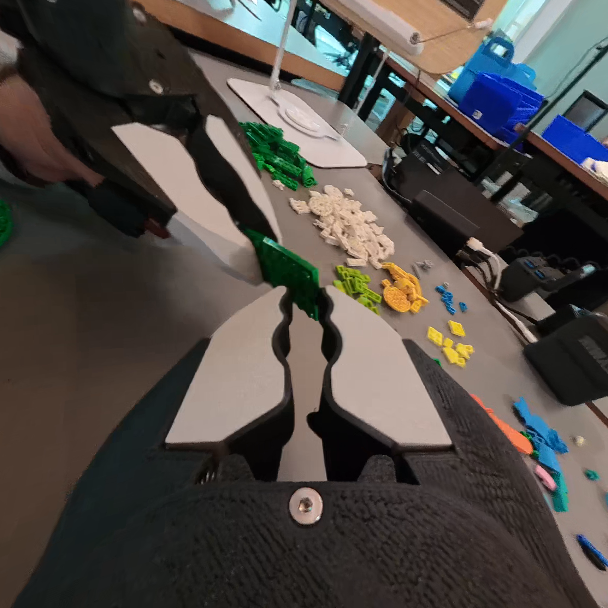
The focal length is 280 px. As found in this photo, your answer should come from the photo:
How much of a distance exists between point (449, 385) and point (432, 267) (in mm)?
339

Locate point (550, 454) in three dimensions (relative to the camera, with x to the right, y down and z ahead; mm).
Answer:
(216, 133, 243)

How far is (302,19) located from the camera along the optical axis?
218.4 centimetres

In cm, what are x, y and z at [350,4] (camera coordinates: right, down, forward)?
(5.7, -36.5, 35.4)

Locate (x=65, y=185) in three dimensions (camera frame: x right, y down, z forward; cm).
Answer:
(-17.1, -8.5, 20.9)

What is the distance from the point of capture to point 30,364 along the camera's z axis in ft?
0.452

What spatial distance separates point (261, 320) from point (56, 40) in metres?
0.133

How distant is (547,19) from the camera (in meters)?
2.599

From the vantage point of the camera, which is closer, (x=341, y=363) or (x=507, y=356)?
(x=341, y=363)

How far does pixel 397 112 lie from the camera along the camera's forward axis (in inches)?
99.43

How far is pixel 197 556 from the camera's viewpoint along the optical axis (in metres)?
0.044

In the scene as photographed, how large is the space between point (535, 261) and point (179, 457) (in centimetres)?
50.6

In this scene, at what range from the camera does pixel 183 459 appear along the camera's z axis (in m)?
0.061

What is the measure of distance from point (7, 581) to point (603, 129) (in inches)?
162.80

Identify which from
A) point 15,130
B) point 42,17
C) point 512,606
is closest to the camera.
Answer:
point 512,606

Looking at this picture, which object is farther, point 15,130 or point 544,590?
point 15,130

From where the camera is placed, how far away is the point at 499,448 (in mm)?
62

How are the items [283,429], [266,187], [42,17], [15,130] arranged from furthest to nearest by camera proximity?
[266,187] > [15,130] > [42,17] > [283,429]

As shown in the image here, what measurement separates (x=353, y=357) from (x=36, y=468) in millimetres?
139

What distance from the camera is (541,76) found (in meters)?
2.782

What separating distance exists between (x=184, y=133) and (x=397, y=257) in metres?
0.269

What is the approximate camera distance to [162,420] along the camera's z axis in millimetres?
69

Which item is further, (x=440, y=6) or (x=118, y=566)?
(x=440, y=6)
